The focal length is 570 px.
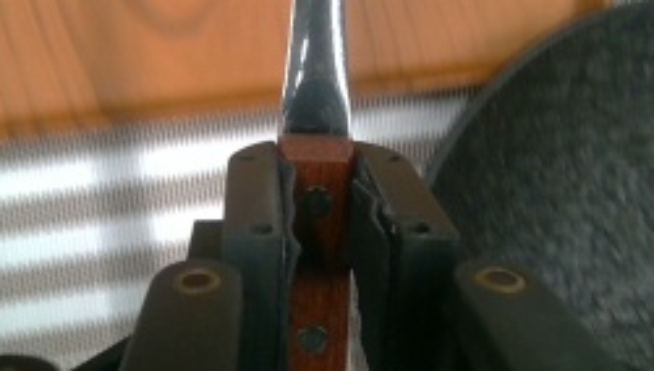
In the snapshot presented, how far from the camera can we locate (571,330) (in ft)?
0.216

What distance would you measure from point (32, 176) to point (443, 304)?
156 mm

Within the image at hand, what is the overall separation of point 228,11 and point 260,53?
0.018 metres

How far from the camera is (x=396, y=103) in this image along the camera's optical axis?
207 millimetres

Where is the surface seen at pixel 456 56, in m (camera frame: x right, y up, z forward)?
(0.046, 0.046, 0.207)

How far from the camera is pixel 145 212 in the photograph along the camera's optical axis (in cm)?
19.2

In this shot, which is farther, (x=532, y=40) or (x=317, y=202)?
(x=532, y=40)

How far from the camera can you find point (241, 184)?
8.8 cm

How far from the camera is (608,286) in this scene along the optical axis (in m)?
0.220

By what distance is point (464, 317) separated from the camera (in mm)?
71

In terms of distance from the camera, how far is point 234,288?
2.73 inches

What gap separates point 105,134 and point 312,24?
115 millimetres

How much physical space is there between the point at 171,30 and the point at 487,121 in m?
0.109

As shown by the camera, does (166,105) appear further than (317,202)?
Yes

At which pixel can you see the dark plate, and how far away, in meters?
[623, 181], 0.215 meters

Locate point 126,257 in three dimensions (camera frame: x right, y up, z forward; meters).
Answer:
(-0.070, -0.025, 0.192)

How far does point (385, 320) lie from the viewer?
0.265 ft

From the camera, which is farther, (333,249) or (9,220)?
(9,220)

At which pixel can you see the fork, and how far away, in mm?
(320, 9), 95 mm
